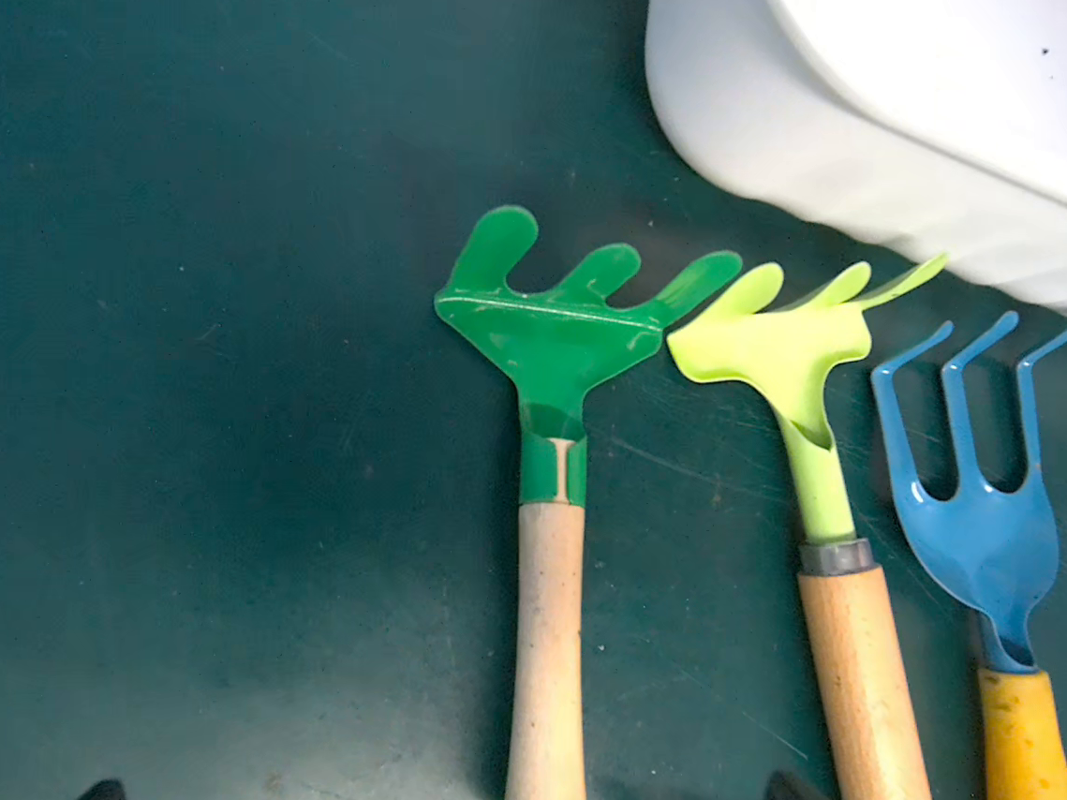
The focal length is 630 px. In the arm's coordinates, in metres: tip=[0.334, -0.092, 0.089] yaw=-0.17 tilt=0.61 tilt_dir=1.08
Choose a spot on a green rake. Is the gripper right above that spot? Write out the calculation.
Green rake: at (552, 347)
Where the gripper would land: (384, 635)
Gap right in the picture ≈ 0.047 m
Gap up in the picture ≈ 0.075 m
Picture right, in the arm's axes = (cos(yaw), sin(yaw)) = (cos(-0.17), sin(-0.17)) = (0.986, -0.169)
Picture up, in the arm's axes = (-sin(yaw), cos(yaw)) = (0.169, 0.986)
Move = gap right * picture right + gap up * picture up = 0.047 * (0.986, -0.169) + 0.075 * (0.169, 0.986) = (0.059, 0.066) m
Goal = tip + move = (0.334, -0.092) + (0.059, 0.066) = (0.393, -0.026) m
Length of the move = sqrt(0.059^2 + 0.066^2) = 0.089 m
Lined up (within 0.02 m)? 0.089 >= 0.02, so no
